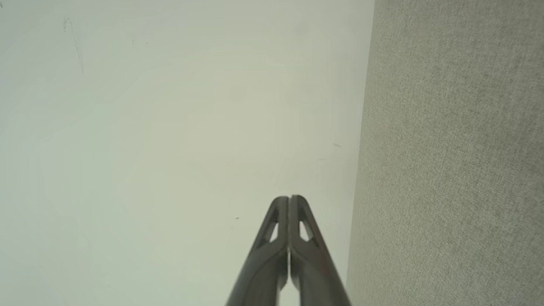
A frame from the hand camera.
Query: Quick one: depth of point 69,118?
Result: roughly 0.575 m
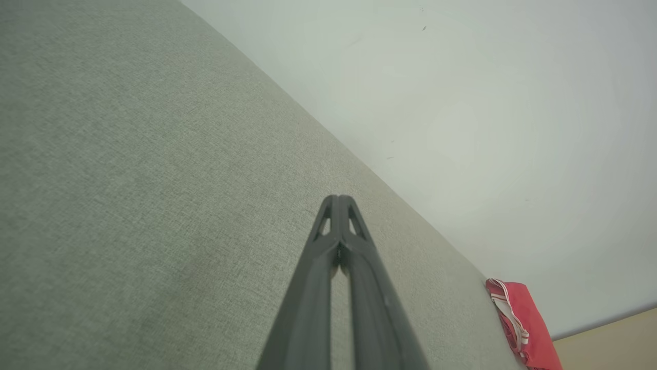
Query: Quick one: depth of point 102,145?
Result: roughly 0.166 m
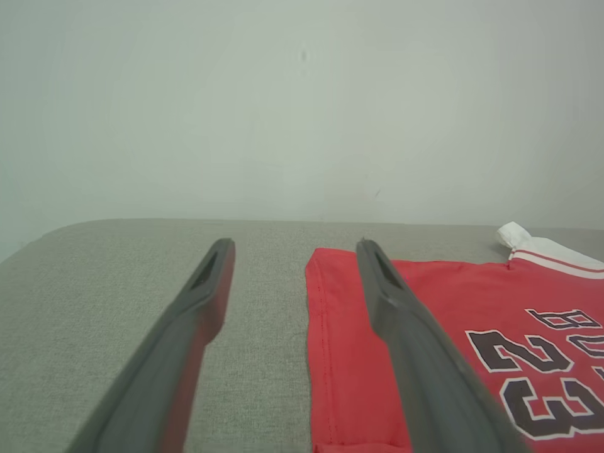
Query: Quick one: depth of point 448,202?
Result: roughly 0.721 m
